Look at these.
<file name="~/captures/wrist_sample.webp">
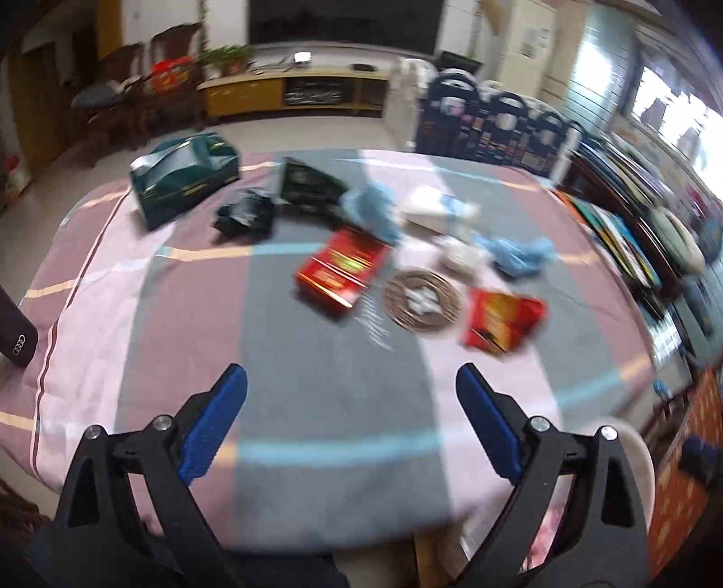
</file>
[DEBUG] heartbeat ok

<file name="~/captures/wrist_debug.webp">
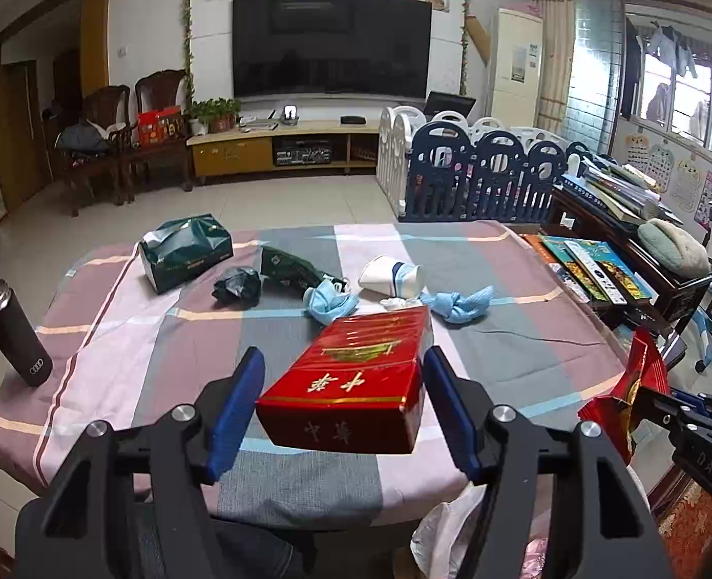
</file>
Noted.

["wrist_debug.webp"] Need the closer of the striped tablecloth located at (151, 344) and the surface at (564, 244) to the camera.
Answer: Weighing the striped tablecloth located at (151, 344) against the surface at (564, 244) for camera distance, the nearer is the striped tablecloth located at (151, 344).
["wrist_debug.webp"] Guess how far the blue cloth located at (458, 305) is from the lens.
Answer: The blue cloth located at (458, 305) has a depth from the camera of 44.0cm.
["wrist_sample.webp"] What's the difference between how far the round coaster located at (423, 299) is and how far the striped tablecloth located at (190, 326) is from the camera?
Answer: Taking the striped tablecloth located at (190, 326) as the reference, the round coaster located at (423, 299) is farther away by 4.4cm.
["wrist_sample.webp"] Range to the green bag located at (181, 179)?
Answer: The green bag located at (181, 179) sits 29.3cm from the camera.
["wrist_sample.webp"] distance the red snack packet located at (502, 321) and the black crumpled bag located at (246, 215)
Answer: The real-world distance between the red snack packet located at (502, 321) and the black crumpled bag located at (246, 215) is approximately 28.4cm.
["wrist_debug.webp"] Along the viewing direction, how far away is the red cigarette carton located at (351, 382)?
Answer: By my estimate, the red cigarette carton located at (351, 382) is 9.6cm from the camera.
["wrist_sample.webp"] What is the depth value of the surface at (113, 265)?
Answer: The surface at (113, 265) sits 25.6cm from the camera.
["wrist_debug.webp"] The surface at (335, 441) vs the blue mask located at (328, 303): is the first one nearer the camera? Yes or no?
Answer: yes
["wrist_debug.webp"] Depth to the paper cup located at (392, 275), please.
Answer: The picture puts the paper cup located at (392, 275) at a depth of 46.2cm.
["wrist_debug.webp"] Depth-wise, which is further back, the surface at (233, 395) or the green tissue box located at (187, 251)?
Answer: Between the surface at (233, 395) and the green tissue box located at (187, 251), the greater distance from the camera belongs to the green tissue box located at (187, 251).
